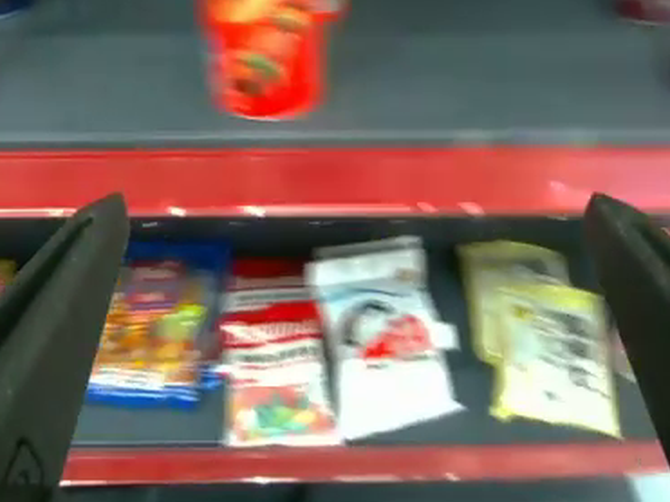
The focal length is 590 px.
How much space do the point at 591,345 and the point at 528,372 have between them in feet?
0.32

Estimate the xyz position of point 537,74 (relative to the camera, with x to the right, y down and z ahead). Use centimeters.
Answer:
(14.2, -12.4, 42.3)

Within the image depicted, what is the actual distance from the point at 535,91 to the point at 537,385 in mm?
420

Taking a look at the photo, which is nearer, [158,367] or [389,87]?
[389,87]

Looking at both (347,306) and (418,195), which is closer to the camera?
(418,195)

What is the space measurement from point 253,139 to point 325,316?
0.41 meters

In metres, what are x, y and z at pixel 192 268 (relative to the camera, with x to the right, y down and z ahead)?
(-0.193, 0.024, 0.798)

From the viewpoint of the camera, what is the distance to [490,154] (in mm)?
366

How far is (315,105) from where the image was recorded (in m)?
0.38

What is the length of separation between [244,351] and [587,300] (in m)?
0.46

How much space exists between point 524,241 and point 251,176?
0.61 metres

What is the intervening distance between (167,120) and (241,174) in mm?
62

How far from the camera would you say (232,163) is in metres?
0.36

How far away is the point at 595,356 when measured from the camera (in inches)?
29.49

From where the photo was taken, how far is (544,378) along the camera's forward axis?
2.371 ft

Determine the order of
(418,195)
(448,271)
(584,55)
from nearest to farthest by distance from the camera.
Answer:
1. (418,195)
2. (584,55)
3. (448,271)

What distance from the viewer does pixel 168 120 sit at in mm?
371

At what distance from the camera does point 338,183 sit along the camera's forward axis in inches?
14.37

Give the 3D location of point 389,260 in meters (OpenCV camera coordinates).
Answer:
(0.069, 0.014, 0.778)

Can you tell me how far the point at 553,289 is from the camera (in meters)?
0.81

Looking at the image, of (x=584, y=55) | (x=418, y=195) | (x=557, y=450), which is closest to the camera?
(x=418, y=195)

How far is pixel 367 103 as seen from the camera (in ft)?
1.27
